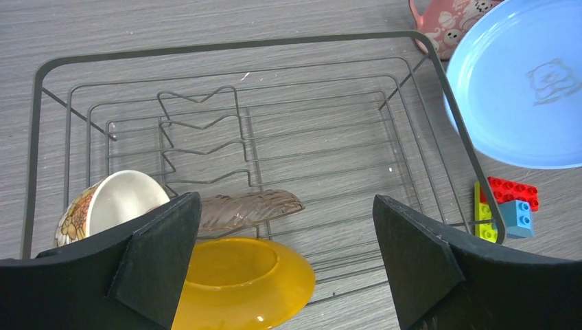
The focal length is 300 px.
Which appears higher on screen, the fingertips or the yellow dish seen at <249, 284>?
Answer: the fingertips
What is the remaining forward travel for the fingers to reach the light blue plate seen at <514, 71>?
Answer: 22 cm
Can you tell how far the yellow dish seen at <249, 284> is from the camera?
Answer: 22 cm
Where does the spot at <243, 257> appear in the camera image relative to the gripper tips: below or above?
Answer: below
